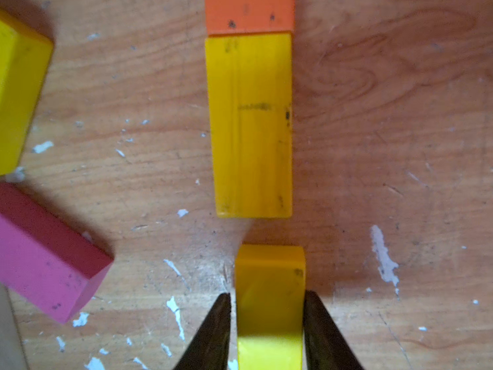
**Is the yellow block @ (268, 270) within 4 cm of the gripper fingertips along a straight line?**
yes

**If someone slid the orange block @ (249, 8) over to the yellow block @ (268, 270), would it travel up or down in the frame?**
down

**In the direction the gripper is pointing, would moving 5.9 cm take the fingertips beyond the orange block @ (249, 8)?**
yes

